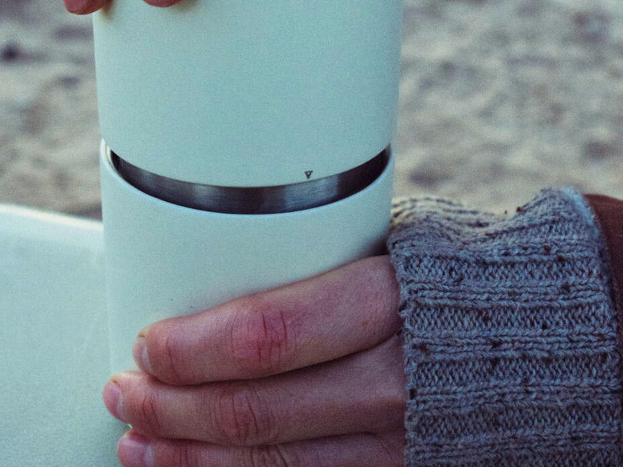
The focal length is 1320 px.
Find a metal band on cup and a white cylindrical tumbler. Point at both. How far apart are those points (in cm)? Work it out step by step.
Metal band on cup: at (253, 194), depth ~ 33.1 cm
White cylindrical tumbler: at (251, 108), depth ~ 31.5 cm
Offset across the image ~ 2.1 cm
Depth offset = 33.1 - 31.5 = 1.6 cm
Total distance = sqrt(offset across the image**2 + depth offset**2) = sqrt(2.1**2 + 1.6**2) = 2.6 cm
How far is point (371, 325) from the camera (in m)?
0.34
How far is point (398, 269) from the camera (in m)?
0.34
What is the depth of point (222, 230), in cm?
33.0
